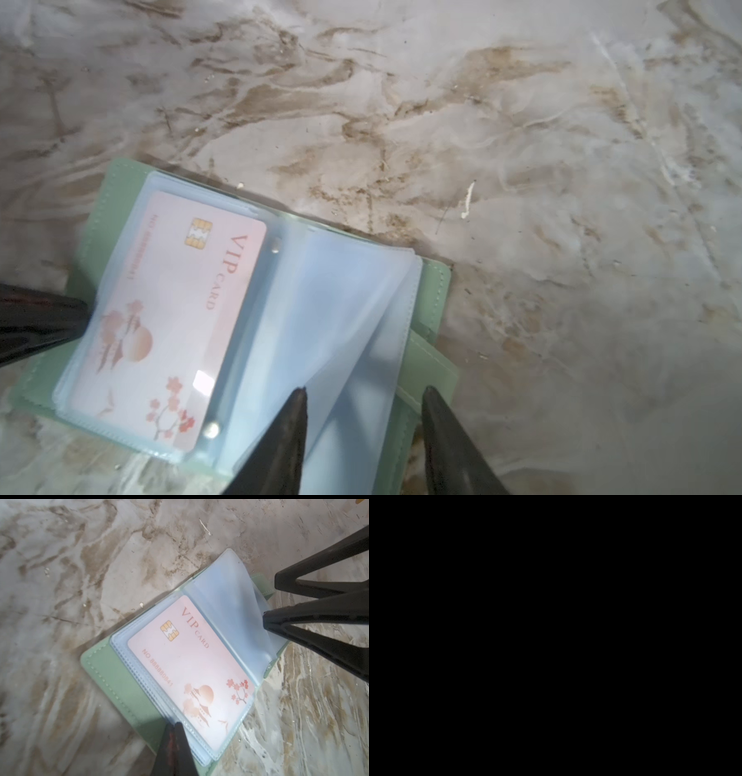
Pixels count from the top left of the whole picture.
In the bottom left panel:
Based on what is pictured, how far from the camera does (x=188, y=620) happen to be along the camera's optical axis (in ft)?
0.365

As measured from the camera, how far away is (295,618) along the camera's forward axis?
11.1cm

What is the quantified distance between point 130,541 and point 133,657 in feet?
0.291

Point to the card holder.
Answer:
(108, 671)

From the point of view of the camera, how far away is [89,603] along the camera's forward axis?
9.7 centimetres

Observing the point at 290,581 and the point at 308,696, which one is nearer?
the point at 290,581

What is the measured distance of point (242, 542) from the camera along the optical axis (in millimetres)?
186

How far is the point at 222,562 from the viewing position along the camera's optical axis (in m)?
0.145

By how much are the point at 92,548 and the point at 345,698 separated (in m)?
0.294

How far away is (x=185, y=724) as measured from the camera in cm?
9.4

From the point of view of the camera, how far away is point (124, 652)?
0.088 metres

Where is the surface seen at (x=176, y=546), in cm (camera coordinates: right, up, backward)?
(-0.8, 7.5, -14.1)

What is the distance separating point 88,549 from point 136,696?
0.099m

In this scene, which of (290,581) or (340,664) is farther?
(290,581)

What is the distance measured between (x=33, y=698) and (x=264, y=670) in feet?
0.523

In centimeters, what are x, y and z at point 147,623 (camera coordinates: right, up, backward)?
(-2.4, 0.8, -9.9)

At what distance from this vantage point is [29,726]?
0.069 metres

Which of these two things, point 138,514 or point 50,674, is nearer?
point 50,674
